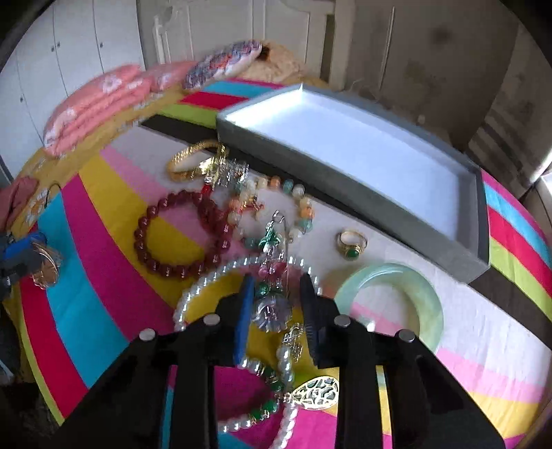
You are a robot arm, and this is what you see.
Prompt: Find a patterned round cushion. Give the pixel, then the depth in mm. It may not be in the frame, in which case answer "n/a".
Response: n/a

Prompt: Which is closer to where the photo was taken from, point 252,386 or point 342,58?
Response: point 252,386

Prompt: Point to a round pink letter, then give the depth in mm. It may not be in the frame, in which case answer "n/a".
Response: n/a

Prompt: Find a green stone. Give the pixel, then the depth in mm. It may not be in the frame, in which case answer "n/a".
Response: 352,254, 139 millimeters

